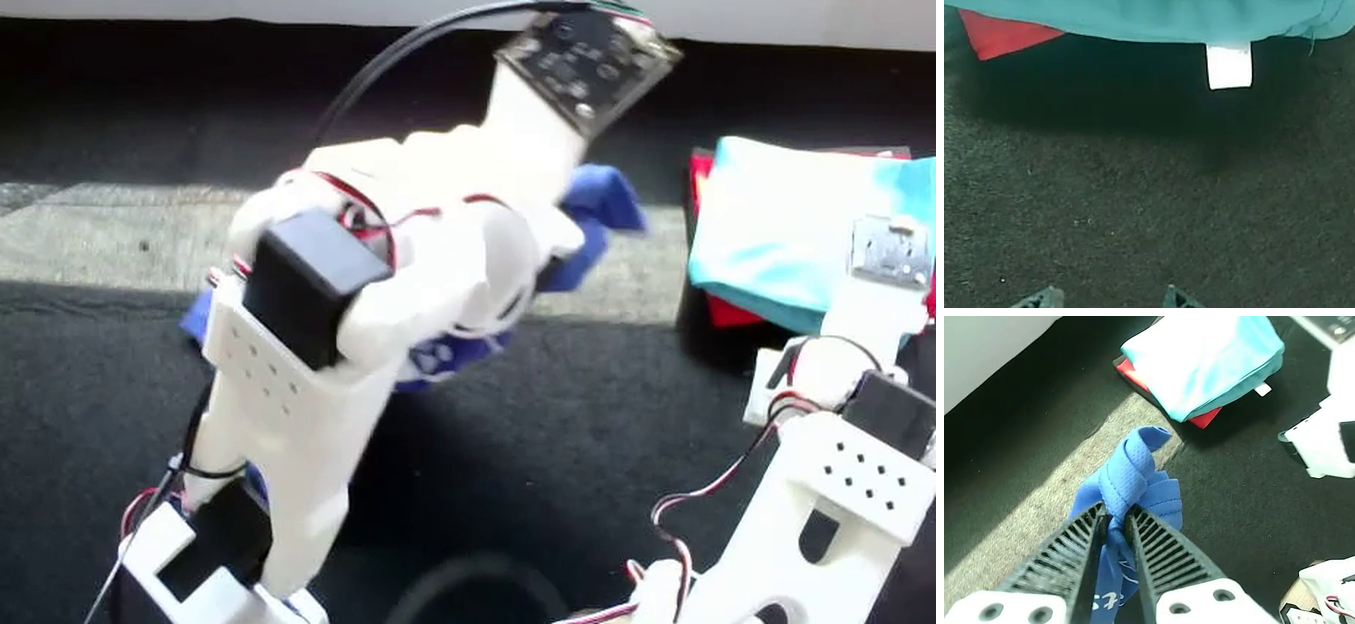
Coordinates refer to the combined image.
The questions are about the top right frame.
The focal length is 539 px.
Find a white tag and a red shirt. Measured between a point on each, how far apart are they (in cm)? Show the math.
White tag: at (1228, 62), depth: about 18.1 cm
Red shirt: at (1001, 30), depth: about 17.8 cm
Offset across the image: about 7.6 cm
Depth offset = 18.1 - 17.8 = 0.3 cm
Straight-line distance = sqrt(offset across the image^2 + depth offset^2) = sqrt(7.6^2 + 0.3^2) = 7.6 cm
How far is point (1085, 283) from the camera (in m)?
0.23
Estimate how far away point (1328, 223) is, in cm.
23.5
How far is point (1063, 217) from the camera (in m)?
0.23
